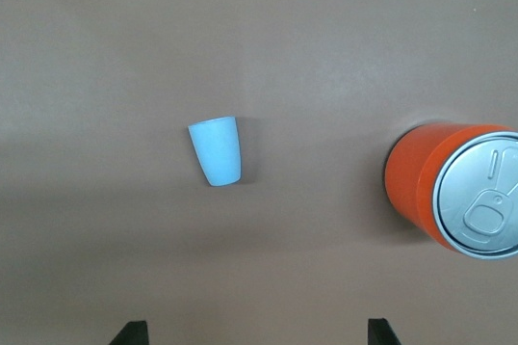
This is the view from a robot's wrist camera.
The alignment correction needed for the orange can at (x=480, y=187) in the end effector's frame is 26.3 cm to the right and 2.7 cm up.
